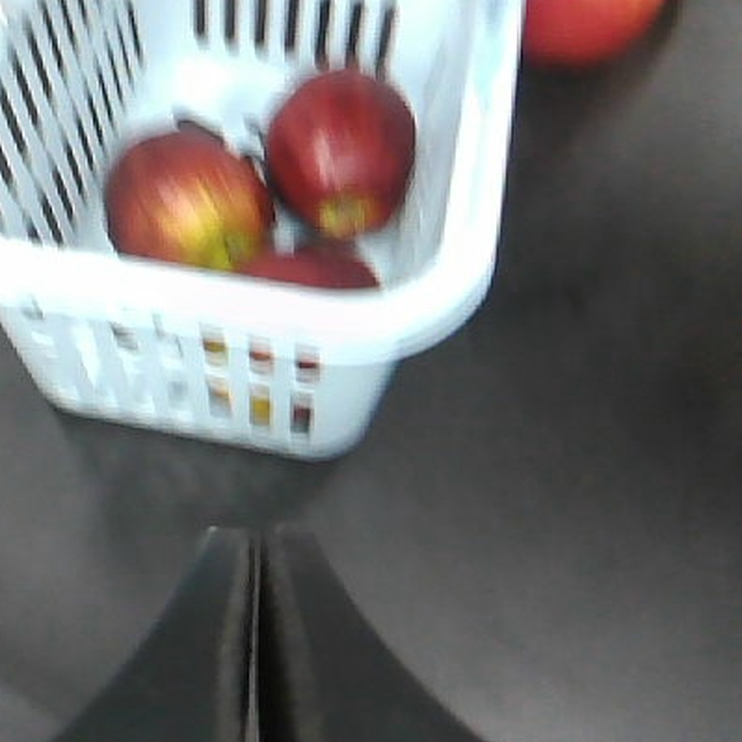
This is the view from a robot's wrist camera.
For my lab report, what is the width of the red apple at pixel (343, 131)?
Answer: 6.6 cm
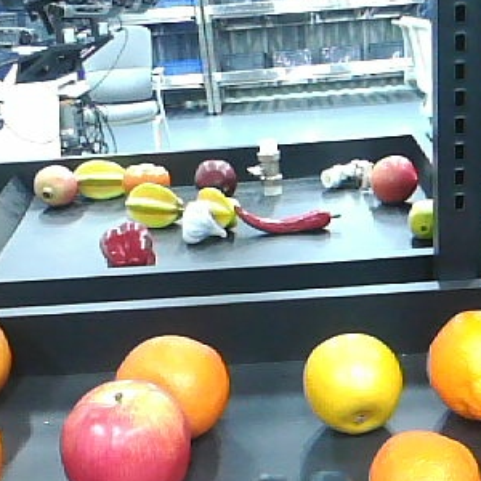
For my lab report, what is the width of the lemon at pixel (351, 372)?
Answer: 8.1 cm
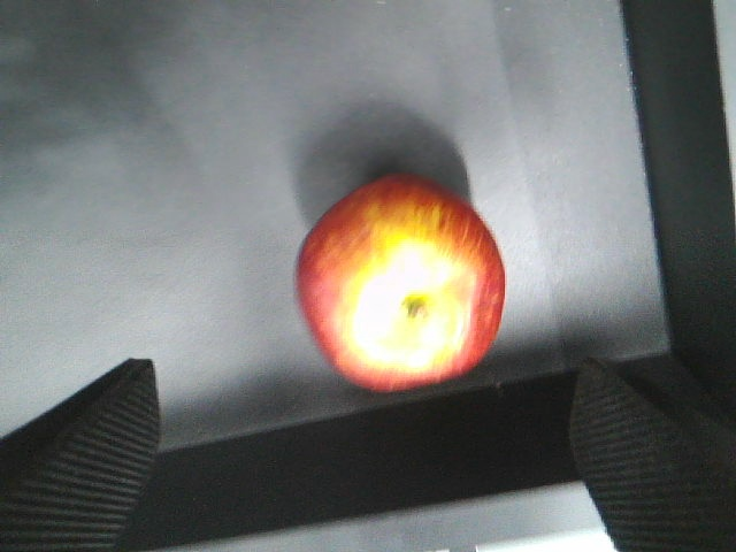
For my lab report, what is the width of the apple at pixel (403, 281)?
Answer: 6.5 cm
